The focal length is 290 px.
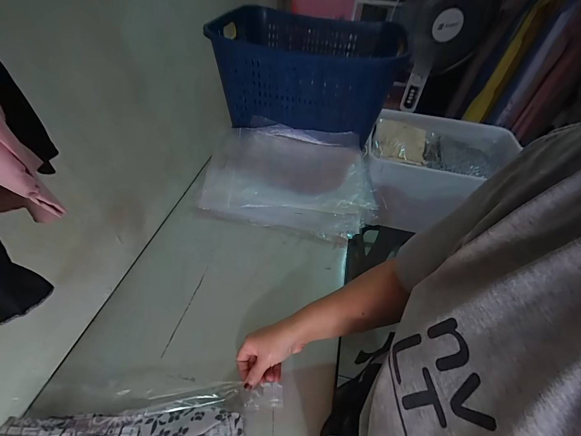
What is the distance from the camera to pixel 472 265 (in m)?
0.236

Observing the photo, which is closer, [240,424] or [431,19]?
[240,424]

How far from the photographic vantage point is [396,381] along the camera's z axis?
251 mm

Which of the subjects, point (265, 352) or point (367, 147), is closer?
point (265, 352)

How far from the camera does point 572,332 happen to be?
0.161m

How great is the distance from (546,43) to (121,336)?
8.157 feet

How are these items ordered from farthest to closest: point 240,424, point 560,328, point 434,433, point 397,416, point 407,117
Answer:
1. point 407,117
2. point 240,424
3. point 397,416
4. point 434,433
5. point 560,328

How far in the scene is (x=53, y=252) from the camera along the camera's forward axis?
1.058 metres

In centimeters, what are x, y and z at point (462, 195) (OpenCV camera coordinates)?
(60.0, -7.7, 99.6)

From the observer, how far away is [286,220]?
27.93 inches

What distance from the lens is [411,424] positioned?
225 millimetres

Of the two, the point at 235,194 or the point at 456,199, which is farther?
the point at 456,199

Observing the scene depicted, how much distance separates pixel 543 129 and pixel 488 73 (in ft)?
1.687

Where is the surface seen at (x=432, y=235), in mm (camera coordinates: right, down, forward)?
(167, 21, 336)

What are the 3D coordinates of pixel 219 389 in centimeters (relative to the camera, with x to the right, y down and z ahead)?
(-10.8, 25.9, 43.1)

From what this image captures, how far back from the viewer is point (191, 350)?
1.641ft

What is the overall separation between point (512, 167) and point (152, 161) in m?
1.156

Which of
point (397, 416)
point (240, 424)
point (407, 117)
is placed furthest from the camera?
point (407, 117)

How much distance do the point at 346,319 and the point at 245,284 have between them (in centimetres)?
25.3

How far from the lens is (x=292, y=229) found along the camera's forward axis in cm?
69.8

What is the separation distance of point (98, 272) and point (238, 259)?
3.026ft

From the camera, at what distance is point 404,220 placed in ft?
3.578

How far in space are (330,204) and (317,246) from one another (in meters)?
0.124
